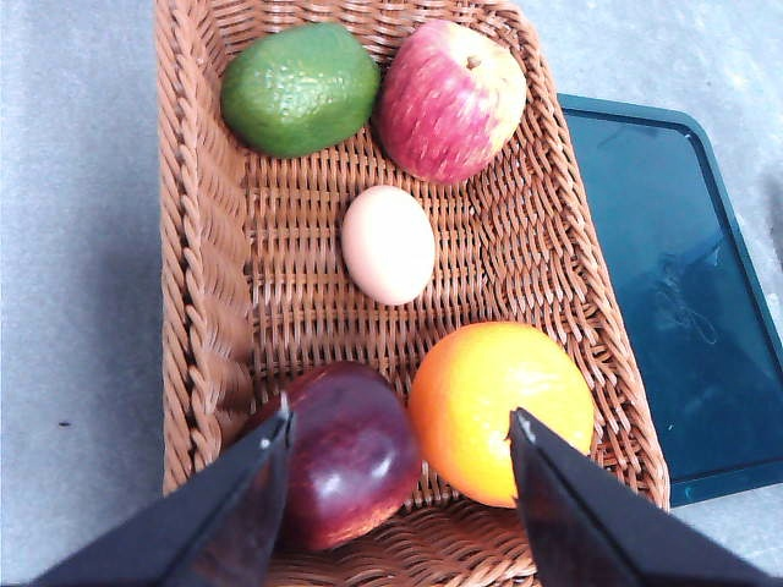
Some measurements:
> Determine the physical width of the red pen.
not visible
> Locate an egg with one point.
column 387, row 242
